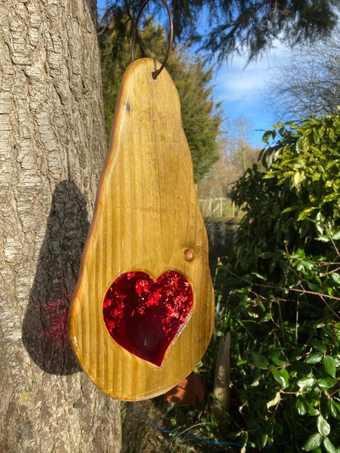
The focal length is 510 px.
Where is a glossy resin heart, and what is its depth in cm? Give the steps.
Pixel: (147, 312)
Opposite edges: (120, 345), (178, 273)
Apparent span = sqrt((178 - 120)^2 + (345 - 273)^2) = 92 px
Real span: about 7.6 cm
Distance from the camera = focal length * real span / apparent span = 510 * 7.6 / 92 = 42.1 cm
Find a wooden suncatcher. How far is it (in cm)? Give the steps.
Pixel: (142, 239)
Opposite edges: (134, 398), (153, 61)
Apparent span = sqrt((153 - 134)^2 + (398 - 61)^2) = 338 px
Real span: about 27.3 cm
Distance from the camera = focal length * real span / apparent span = 510 * 27.3 / 338 = 41.2 cm
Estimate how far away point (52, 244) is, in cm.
49.3
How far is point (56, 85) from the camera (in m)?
0.487
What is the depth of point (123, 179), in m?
0.404
